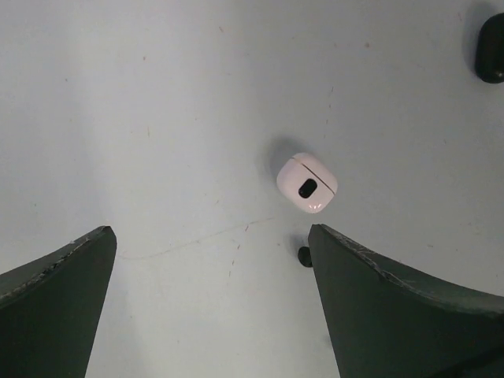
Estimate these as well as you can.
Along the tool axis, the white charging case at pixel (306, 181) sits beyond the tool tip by twelve centimetres.
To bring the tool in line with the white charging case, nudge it right.
